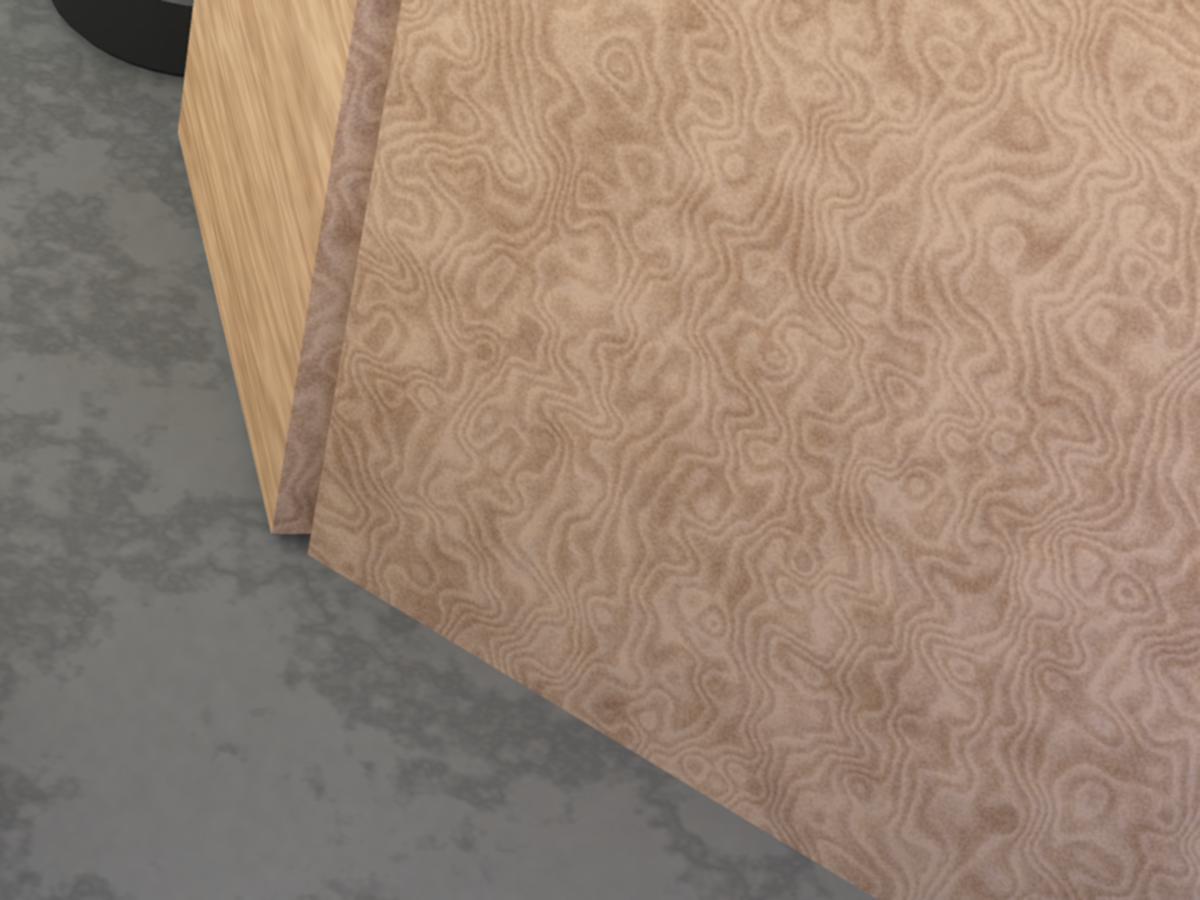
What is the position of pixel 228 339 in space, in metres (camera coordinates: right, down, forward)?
(-0.112, -0.033, 0.993)

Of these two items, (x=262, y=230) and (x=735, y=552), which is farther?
(x=262, y=230)

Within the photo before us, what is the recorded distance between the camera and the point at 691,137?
78.6 centimetres

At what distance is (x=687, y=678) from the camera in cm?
87.1

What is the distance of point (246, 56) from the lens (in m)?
0.961

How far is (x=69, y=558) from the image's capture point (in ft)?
2.996

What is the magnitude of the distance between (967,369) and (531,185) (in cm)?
12.4

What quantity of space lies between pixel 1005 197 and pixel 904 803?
0.182m

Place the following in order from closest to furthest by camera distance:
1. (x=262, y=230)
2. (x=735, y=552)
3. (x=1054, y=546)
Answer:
(x=1054, y=546)
(x=735, y=552)
(x=262, y=230)

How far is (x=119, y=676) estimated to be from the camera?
2.891ft

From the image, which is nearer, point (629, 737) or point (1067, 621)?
point (1067, 621)

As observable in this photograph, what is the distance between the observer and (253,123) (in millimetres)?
951

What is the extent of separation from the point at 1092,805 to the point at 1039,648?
0.045 m

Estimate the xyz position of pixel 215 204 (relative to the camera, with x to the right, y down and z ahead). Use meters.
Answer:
(-0.118, -0.076, 1.011)

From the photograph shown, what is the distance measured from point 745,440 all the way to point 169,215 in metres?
0.292

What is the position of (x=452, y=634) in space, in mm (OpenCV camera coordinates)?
(-41, 51, 914)

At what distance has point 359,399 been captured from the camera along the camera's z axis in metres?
0.892

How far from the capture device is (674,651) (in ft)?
2.850

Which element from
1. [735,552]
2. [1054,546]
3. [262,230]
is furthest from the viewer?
[262,230]

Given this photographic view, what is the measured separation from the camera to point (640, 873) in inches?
33.88

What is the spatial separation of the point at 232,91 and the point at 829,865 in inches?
11.71
